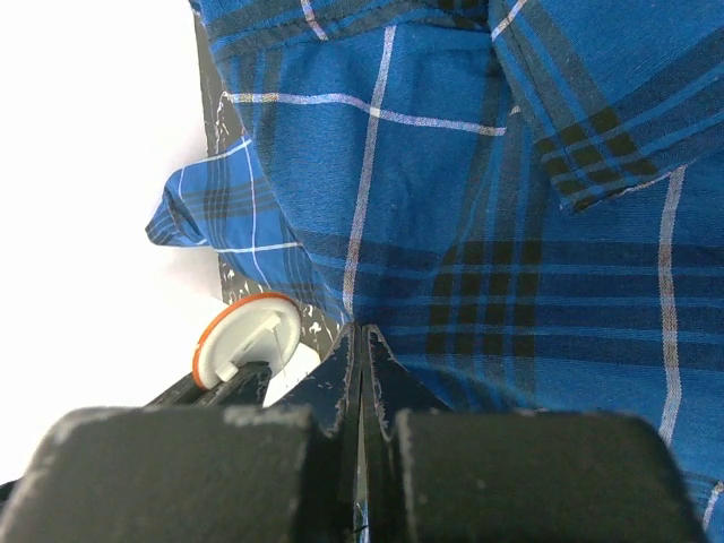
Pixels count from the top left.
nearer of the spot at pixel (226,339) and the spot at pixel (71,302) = The spot at pixel (226,339).
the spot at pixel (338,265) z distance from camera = 15.1 cm.
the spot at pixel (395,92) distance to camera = 15.3 cm.
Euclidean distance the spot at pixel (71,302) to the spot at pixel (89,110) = 23.5 cm.
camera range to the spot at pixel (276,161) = 15.4 cm.
